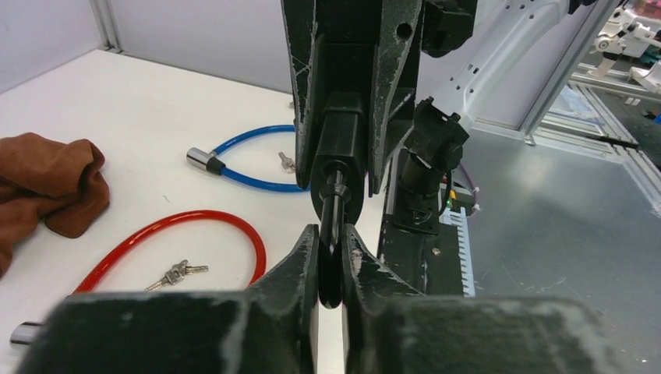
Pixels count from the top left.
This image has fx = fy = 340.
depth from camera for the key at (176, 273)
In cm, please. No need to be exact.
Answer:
That's 39cm.
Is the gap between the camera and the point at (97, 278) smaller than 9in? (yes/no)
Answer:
no
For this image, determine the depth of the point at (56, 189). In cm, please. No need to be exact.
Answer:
It's about 40cm away.
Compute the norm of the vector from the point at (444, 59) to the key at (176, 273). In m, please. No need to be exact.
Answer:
Around 0.65m.
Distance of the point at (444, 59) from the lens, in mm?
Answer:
Somewhere near 713mm.
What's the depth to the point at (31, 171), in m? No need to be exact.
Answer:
0.38m or so.
